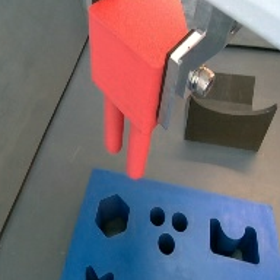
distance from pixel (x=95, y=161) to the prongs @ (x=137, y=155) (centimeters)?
22.3 cm.
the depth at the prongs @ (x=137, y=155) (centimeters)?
17.4 cm.
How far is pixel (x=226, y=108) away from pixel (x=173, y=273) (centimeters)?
26.4 cm.
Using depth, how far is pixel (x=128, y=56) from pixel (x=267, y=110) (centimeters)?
29.4 cm.
